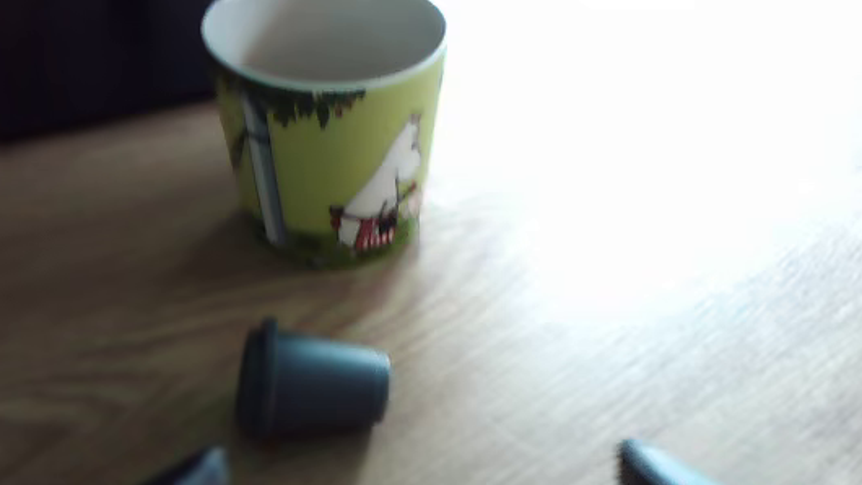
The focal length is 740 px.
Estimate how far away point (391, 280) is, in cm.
27.4
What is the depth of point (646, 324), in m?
0.259
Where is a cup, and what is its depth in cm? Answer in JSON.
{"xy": [329, 59], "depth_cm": 29.1}
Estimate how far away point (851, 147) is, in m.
0.337
